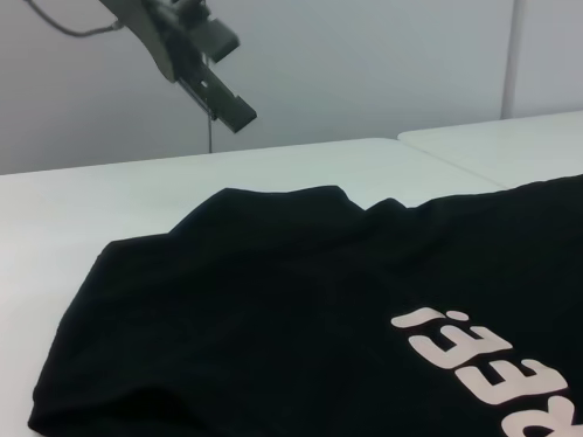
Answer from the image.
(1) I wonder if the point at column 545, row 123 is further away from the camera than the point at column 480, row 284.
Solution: Yes
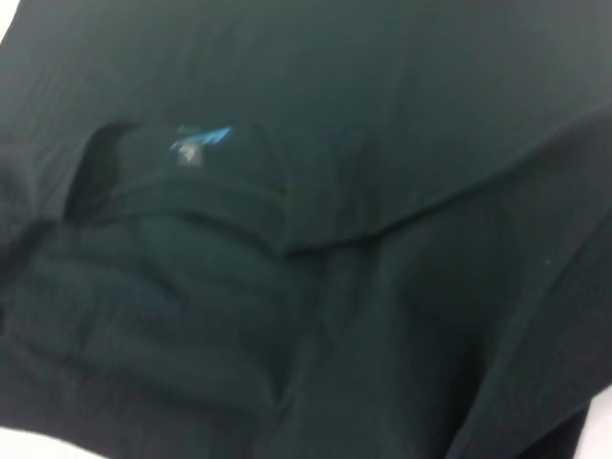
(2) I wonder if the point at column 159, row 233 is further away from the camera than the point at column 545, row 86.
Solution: Yes
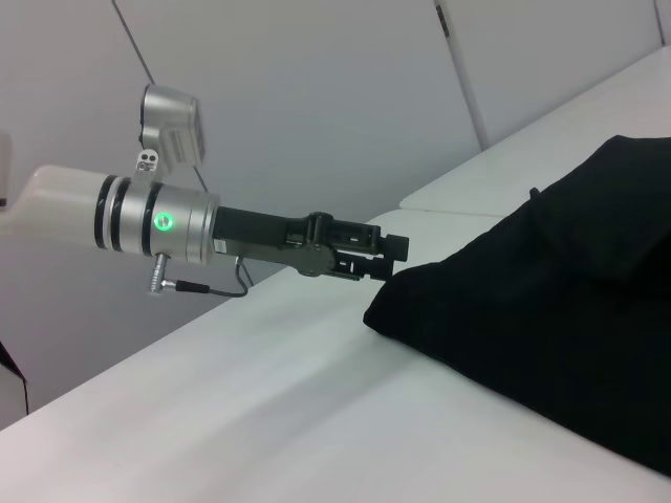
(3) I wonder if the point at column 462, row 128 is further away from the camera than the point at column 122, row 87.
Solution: Yes
